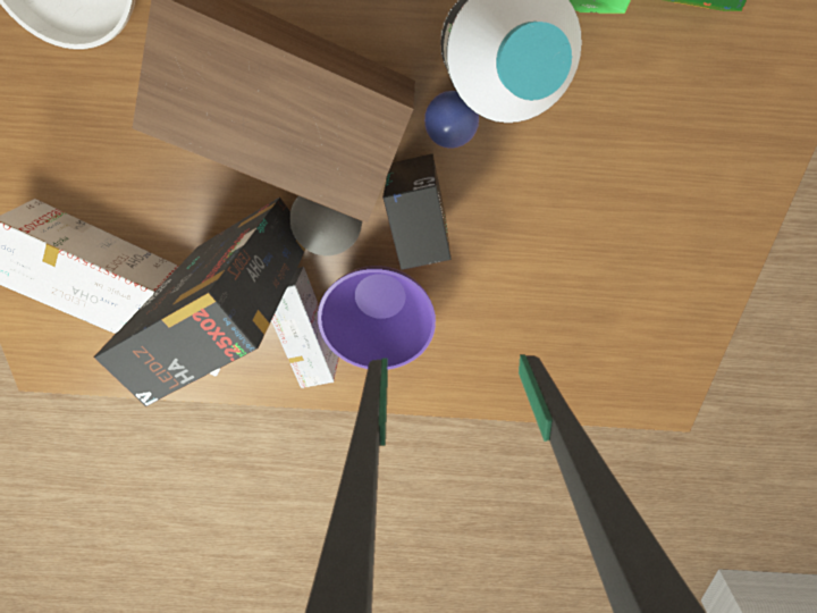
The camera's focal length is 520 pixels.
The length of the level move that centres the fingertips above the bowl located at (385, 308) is 16.4cm.
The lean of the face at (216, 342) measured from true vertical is 90°.
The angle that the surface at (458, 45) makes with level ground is 60°.
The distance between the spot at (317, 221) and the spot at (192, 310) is 12.6cm.
